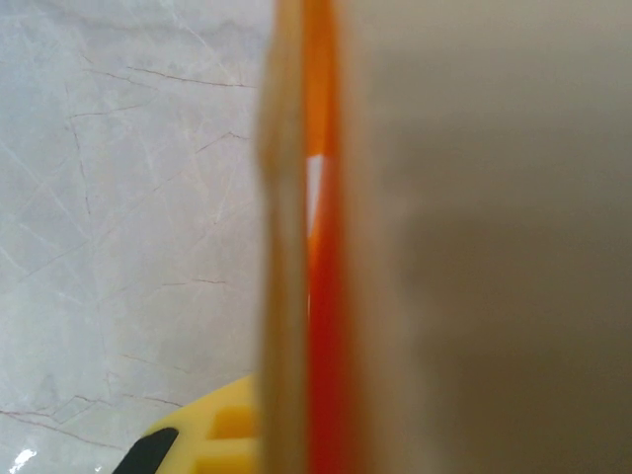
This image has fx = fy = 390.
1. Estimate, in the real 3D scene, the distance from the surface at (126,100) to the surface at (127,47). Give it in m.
about 0.015 m
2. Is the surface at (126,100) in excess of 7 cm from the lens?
yes
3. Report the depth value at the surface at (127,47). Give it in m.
about 0.107 m
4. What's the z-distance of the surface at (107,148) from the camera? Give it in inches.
about 4.1 in
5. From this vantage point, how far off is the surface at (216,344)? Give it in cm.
about 10.7 cm
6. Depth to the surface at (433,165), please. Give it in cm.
about 12.4 cm
